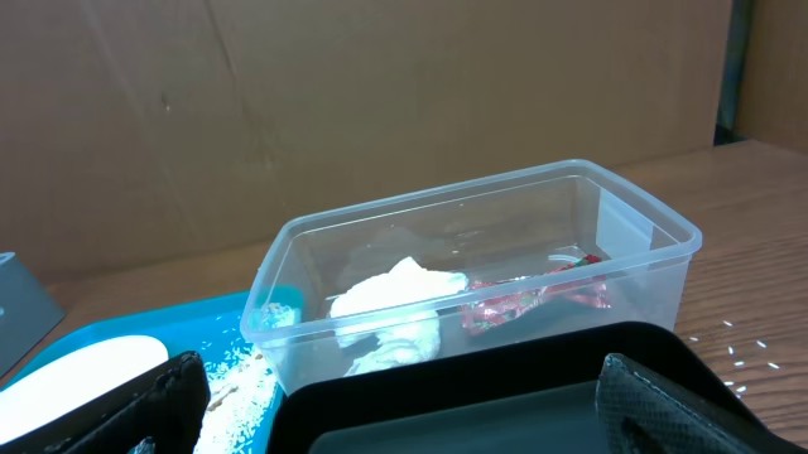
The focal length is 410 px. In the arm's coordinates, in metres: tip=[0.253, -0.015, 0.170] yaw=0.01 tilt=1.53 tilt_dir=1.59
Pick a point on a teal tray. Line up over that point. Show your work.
Teal tray: at (195, 325)
Spot straight below the gripper: below the picture
Offset right in the picture ≈ -0.275 m
Offset up in the picture ≈ 0.286 m
Picture right, in the arm's axes = (cos(yaw), sin(yaw)) = (cos(0.01), sin(0.01)) = (1.000, 0.010)
Picture up, in the arm's axes = (-sin(yaw), cos(yaw)) = (-0.010, 1.000)
Move = offset right × picture right + offset up × picture up = -0.275 × (1.000, 0.010) + 0.286 × (-0.010, 1.000) = (-0.278, 0.283) m
New position = tip + move = (0.253, -0.015) + (-0.278, 0.283) = (-0.025, 0.268) m
Length of the move = √((-0.278)² + 0.283²) = 0.397 m
Lined up before the move (within 0.02 m)? 0.397 ≥ 0.02, so no
